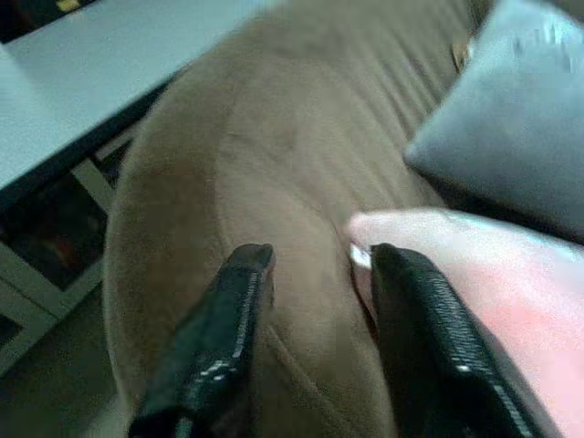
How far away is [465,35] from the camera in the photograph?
0.507m

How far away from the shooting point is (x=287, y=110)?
36.8cm

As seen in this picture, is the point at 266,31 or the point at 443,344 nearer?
the point at 443,344

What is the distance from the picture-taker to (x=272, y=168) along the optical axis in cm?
33.2

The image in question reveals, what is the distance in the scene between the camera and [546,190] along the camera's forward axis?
1.302ft

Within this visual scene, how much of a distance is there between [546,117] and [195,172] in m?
0.359

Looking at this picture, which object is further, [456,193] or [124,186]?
[456,193]

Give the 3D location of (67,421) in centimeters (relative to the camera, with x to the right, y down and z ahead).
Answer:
(-55.1, 48.9, 89.2)

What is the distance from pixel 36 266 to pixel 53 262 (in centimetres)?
4.1

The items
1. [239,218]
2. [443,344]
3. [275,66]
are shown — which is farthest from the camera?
[275,66]

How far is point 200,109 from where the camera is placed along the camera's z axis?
0.347 m

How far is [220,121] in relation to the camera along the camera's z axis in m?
0.339

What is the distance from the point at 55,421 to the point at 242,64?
98.3 centimetres

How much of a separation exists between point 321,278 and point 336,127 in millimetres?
177

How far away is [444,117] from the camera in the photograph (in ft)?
1.400

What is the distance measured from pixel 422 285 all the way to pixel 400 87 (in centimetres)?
43.3

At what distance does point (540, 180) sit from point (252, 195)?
31.1cm

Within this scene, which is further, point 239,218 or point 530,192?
point 530,192

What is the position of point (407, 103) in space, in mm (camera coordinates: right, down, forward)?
(137, -140, 454)

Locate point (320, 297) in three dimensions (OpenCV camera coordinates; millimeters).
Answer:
(18, 57, 270)

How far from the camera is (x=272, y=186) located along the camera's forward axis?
32.3 cm

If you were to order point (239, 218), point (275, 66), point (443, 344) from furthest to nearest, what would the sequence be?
point (275, 66), point (239, 218), point (443, 344)

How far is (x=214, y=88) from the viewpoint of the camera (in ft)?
1.193
